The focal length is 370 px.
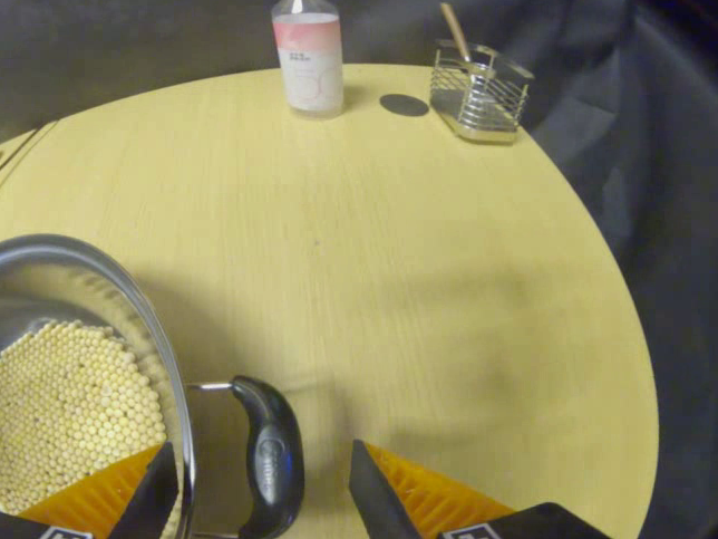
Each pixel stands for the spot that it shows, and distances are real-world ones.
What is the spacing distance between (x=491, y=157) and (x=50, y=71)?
58.1 cm

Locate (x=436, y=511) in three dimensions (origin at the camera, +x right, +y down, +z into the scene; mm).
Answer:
(30, 81, 85)

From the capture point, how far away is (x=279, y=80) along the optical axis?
41.8cm

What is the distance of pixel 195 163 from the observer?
306 mm

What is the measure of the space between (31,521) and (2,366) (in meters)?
0.231

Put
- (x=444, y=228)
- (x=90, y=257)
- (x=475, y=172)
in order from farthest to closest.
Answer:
(x=475, y=172)
(x=444, y=228)
(x=90, y=257)

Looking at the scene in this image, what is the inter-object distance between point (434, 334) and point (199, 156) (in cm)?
28.0

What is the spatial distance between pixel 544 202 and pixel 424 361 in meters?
0.222

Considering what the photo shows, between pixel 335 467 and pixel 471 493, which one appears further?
pixel 335 467

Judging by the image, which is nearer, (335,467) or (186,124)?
(335,467)

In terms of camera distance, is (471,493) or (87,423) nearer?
(471,493)

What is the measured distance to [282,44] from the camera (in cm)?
27.6

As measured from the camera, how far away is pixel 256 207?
10.81 inches

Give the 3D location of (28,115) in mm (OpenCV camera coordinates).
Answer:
(-495, -319, 340)

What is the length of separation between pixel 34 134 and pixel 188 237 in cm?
46.0

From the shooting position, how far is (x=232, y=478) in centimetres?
15.8

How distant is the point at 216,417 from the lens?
0.583 feet

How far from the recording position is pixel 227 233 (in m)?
0.257

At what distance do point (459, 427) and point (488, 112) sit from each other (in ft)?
1.039

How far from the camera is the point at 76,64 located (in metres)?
0.301

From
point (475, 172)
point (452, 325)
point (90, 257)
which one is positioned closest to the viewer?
point (90, 257)

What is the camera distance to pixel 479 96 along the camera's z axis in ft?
0.989

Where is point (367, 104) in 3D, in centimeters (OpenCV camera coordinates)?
(2.2, -22.0, 38.4)
